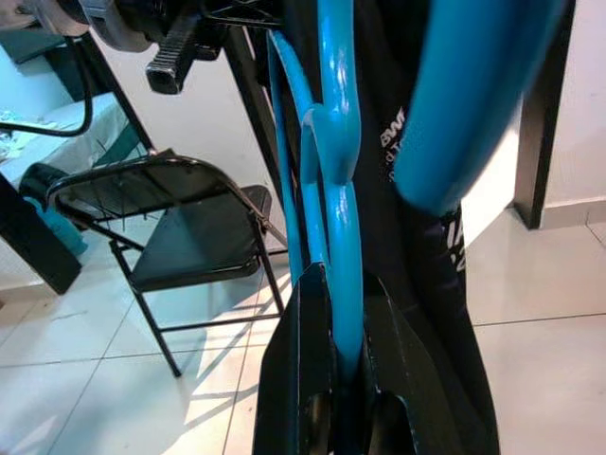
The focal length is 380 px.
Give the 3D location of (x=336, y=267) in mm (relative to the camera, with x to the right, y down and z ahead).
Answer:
(6, 9, 71)

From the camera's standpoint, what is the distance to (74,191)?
79.8 cm

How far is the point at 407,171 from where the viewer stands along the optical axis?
0.239 feet

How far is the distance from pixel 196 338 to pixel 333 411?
1.268 meters

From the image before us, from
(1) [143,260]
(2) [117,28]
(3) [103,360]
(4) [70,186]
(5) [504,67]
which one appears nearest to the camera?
(5) [504,67]

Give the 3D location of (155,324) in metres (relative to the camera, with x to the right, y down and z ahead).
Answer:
(-0.408, 0.287, 1.058)

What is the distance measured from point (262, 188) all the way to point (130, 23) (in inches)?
36.26

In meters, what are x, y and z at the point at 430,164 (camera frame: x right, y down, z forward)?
(0.023, -0.010, 0.070)

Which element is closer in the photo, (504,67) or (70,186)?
(504,67)

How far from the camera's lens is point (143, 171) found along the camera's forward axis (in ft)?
2.508

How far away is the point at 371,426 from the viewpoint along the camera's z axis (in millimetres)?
65

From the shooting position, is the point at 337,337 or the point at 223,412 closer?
the point at 337,337

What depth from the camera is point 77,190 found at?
0.796 metres

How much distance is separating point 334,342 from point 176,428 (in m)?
1.140

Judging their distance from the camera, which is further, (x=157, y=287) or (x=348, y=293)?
(x=157, y=287)

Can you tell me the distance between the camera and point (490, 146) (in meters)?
0.071

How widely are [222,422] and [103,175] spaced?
68.6 cm

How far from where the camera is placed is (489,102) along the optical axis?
0.064 meters

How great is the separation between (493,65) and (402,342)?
5.0 cm

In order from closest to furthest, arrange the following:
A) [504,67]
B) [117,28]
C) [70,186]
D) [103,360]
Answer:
[504,67] < [117,28] < [70,186] < [103,360]

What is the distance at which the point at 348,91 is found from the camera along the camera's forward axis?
75 millimetres

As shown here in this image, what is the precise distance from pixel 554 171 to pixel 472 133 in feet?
4.146

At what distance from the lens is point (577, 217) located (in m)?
1.169
